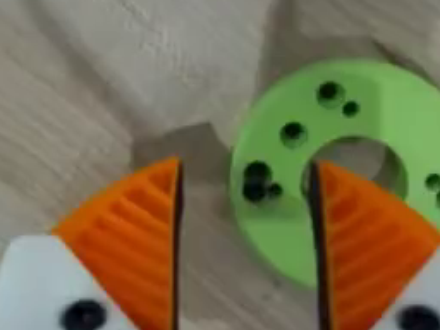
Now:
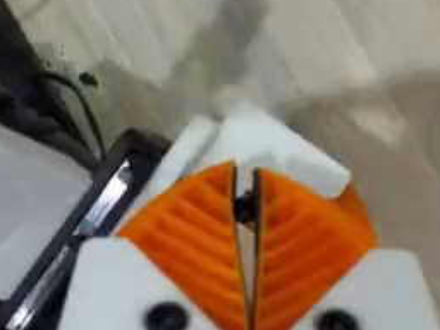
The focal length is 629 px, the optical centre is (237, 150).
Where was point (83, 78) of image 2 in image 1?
out of view
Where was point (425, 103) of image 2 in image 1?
out of view
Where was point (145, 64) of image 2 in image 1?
out of view
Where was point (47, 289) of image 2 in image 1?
out of view
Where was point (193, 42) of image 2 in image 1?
out of view
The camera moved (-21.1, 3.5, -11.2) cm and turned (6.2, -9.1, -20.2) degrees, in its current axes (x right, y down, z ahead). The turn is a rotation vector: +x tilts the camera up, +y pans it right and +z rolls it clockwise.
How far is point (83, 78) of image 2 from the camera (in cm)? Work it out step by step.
Same point in image 1: out of view, so can't triangulate
Depth by eye ≈ 44.4 cm
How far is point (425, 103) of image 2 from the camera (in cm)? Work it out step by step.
Same point in image 1: out of view, so can't triangulate
Depth by eye ≈ 38.5 cm
